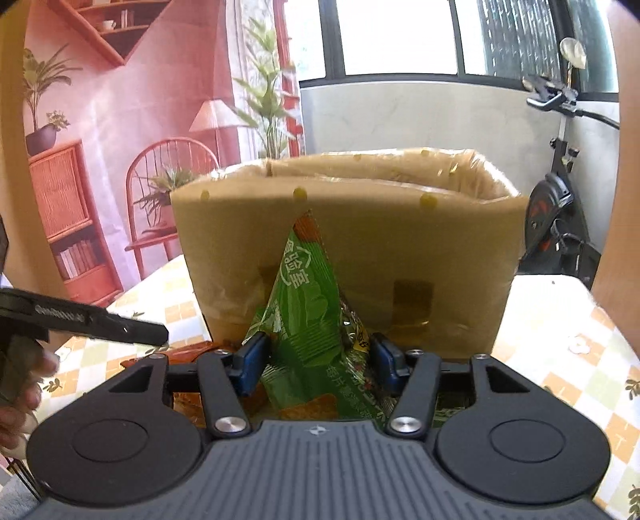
[request] Is the green snack bag at column 308, row 303 less than 20 cm out from the lens? Yes or no?
[reply] Yes.
[request] does the surface at column 302, row 82 sit further than 80 cm away from the lens
Yes or no?
[reply] Yes.
[request] For this image, determine the depth of the surface at column 396, row 105. Use a full sentence.
[reply] Along the camera's viewing axis, the surface at column 396, row 105 is 140.8 cm out.
